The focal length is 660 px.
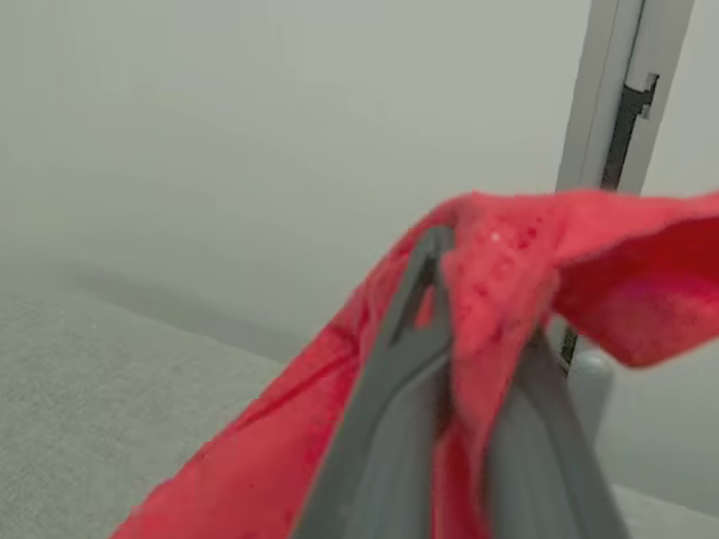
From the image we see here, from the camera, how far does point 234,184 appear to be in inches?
26.49

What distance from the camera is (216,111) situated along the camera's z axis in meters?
0.637

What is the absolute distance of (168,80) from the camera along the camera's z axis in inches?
25.44

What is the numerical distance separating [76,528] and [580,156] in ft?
1.292

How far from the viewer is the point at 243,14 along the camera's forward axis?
22.42 inches

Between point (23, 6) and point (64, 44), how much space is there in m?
0.056

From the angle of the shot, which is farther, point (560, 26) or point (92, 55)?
point (92, 55)

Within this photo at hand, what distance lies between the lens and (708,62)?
40.8 cm

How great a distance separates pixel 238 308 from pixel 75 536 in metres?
0.468

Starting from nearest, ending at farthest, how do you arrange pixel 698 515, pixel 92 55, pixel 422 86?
pixel 698 515 < pixel 422 86 < pixel 92 55

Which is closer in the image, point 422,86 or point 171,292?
point 422,86

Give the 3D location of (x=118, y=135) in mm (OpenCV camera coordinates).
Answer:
(-248, -142, 717)

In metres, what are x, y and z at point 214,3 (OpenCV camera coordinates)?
(-0.126, -0.233, 0.579)

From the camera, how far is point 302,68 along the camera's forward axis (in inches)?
22.37

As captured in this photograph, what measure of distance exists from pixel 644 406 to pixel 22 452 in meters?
0.474

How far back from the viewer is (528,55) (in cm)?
46.8

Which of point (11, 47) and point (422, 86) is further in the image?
point (11, 47)

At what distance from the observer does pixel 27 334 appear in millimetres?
417

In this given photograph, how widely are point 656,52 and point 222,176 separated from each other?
1.406 ft

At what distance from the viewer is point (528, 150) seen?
0.503 metres

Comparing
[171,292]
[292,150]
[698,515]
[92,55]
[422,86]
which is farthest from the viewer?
[171,292]

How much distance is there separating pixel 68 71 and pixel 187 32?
168 mm

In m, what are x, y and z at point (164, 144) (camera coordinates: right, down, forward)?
(-0.194, -0.128, 0.690)
